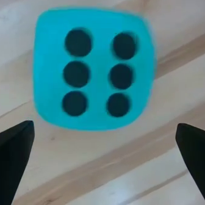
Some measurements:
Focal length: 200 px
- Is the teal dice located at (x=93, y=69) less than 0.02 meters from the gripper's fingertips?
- No.
